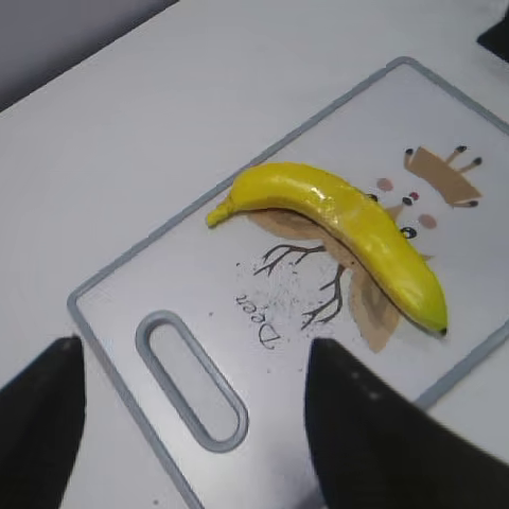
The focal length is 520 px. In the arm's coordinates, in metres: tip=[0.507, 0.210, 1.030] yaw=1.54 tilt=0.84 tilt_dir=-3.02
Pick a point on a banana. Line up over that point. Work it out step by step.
Banana: at (305, 190)
Going straight down, the gripper lands at: (252, 461)
Offset right in the image ≈ 0.049 m
Offset up in the image ≈ 0.185 m
Image right, in the arm's axes = (cos(yaw), sin(yaw)) = (cos(1.54), sin(1.54)) = (0.031, 1.000)
Image up, in the arm's axes = (-sin(yaw), cos(yaw)) = (-1.000, 0.031)
Move = offset right × image right + offset up × image up = 0.049 × (0.031, 1.000) + 0.185 × (-1.000, 0.031) = (-0.183, 0.055) m
New position = tip + move = (0.507, 0.210) + (-0.183, 0.055) = (0.324, 0.265) m
Distance to move = √((-0.183)² + 0.055²) = 0.191 m
Lined up to begin with (within 0.02 m)? 0.191 ≥ 0.02, so no
